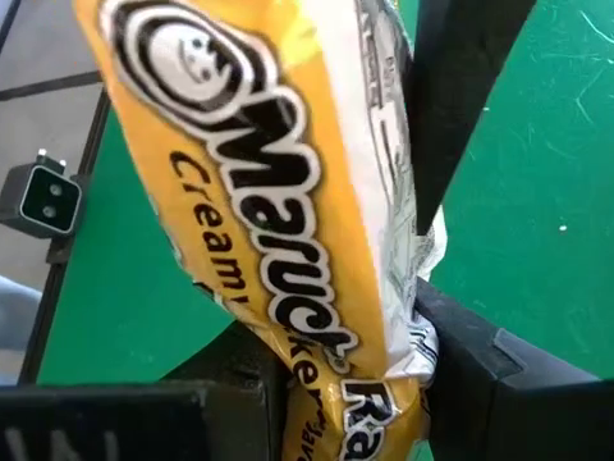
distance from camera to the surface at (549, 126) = 25.9 centimeters
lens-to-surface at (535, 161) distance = 25.4 centimeters
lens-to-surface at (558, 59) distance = 27.4 centimeters
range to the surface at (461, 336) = 7.3 centimeters
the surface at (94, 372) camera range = 29.2 centimeters
